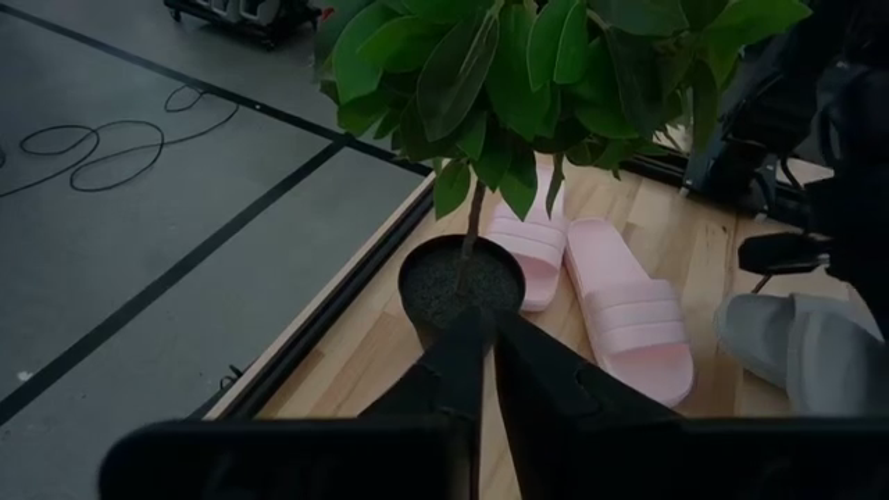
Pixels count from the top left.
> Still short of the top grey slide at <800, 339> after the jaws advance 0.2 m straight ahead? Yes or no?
yes
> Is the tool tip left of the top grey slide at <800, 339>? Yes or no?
yes
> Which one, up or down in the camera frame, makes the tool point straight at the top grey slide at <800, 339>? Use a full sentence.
As shown by the wrist cam, the gripper reaches the top grey slide at <800, 339> in aim by moving down.
